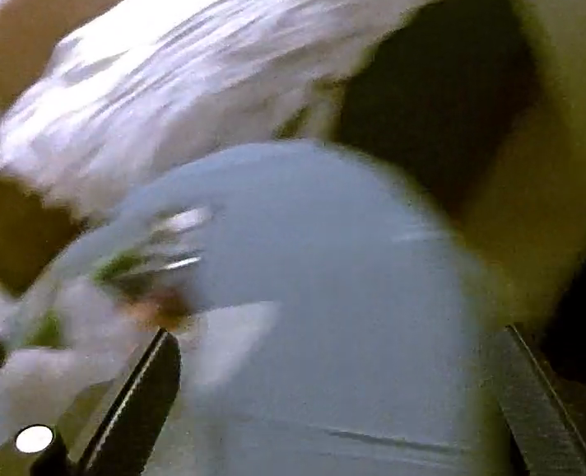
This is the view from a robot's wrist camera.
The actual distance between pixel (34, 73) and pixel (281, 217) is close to 237.6 cm.
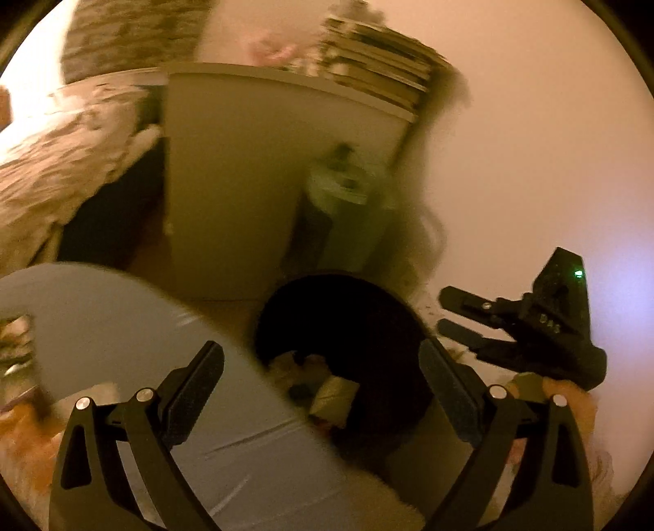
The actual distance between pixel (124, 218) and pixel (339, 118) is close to 79.7 cm.
